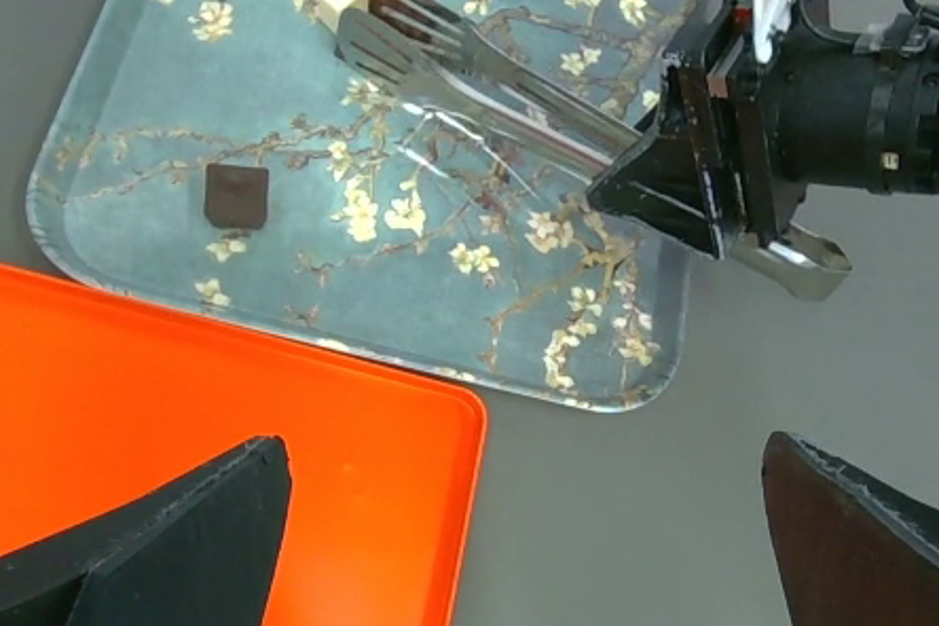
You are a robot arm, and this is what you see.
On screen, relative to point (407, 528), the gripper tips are higher.
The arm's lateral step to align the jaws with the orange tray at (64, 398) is 18.9 centimetres left.
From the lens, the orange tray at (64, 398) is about 33.7 centimetres away.
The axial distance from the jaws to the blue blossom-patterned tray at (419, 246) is 21.7 centimetres.
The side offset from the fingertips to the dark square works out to 12.9 centimetres left.
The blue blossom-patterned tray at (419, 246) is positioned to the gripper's left.
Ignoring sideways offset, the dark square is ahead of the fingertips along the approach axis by 21.0 centimetres.
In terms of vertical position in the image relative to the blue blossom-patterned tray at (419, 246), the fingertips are further down.
